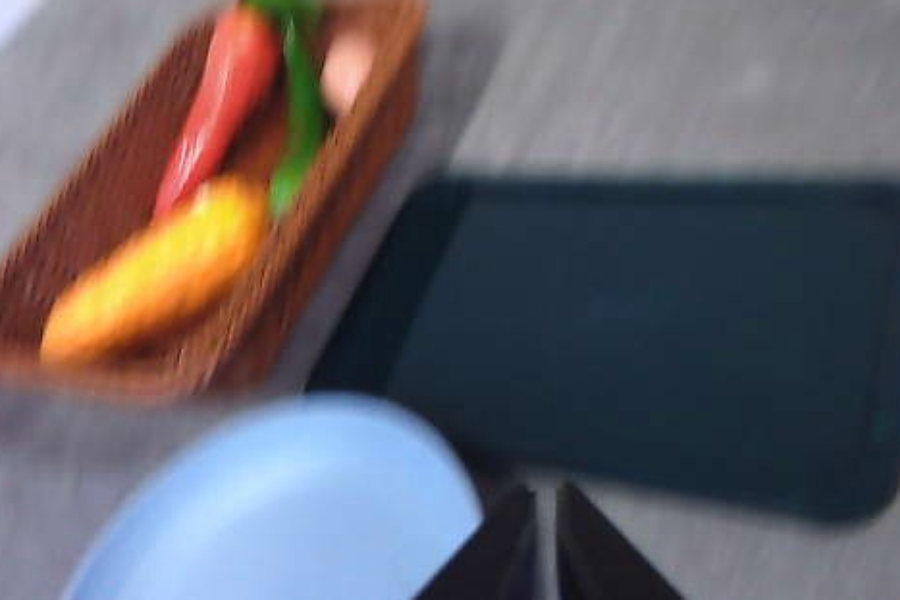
Prompt: Would an arrow drawn from the gripper pointing away from the corn seen at (158,276) aim to the left or right?
Response: right

Prompt: If this photo were rotated 180 degrees, would the corn seen at (158,276) end up left of centre?
Response: no

Prompt: If the two vertical halves of the frame changed places, would the part of the plate seen at (257,564) be found to the right of the centre line?
Response: yes

